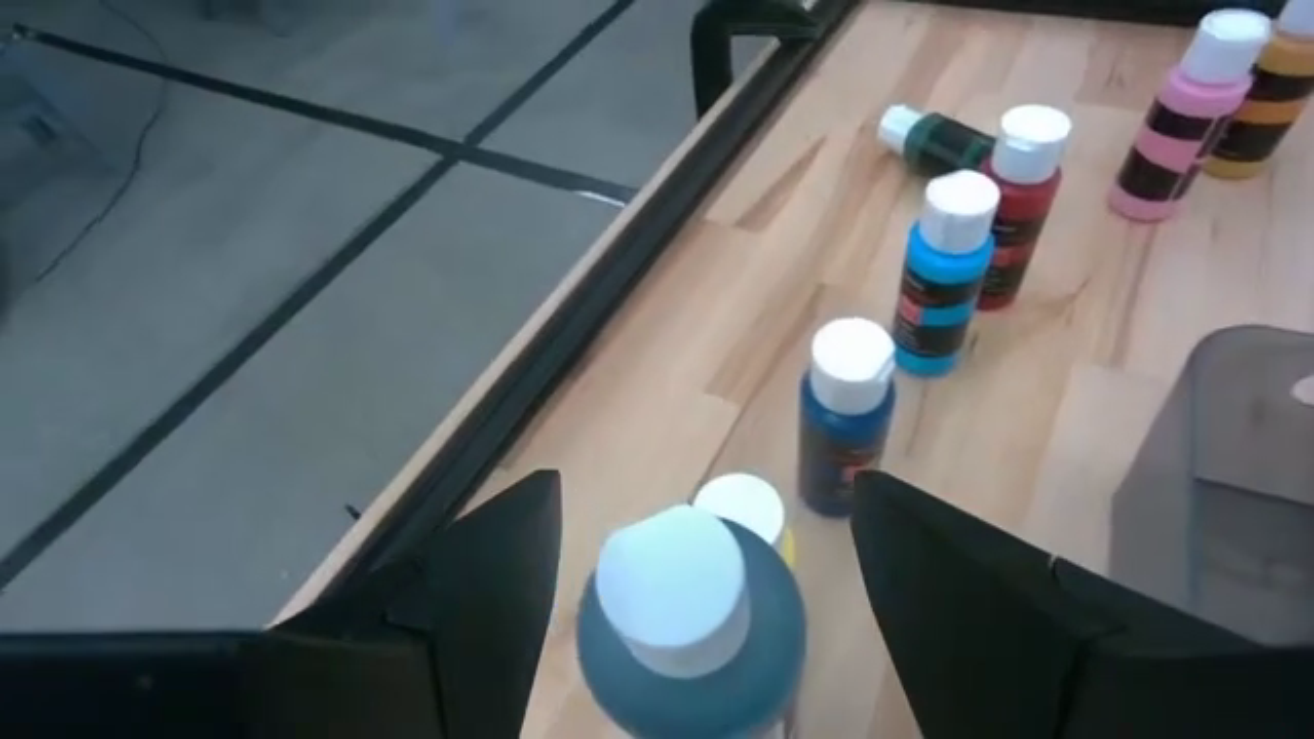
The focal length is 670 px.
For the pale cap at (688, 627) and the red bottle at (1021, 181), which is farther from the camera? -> The red bottle.
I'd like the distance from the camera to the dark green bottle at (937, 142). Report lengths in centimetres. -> 38 cm.
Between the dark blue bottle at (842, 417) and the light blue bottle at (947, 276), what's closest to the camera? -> The dark blue bottle.
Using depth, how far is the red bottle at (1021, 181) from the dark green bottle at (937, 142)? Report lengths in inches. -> 4 in.
